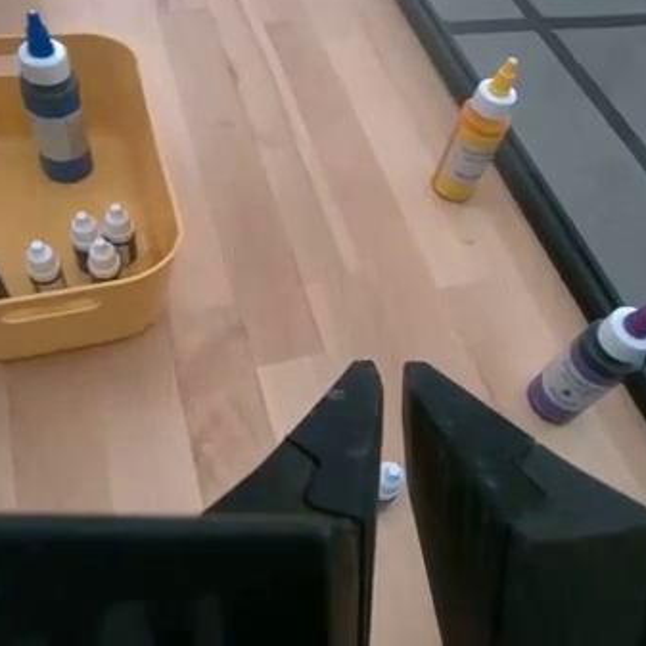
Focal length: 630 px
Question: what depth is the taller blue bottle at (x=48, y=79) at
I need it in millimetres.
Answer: 371 mm

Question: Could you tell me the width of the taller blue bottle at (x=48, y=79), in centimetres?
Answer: 3.3 cm

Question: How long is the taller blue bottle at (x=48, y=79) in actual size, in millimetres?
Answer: 111 mm

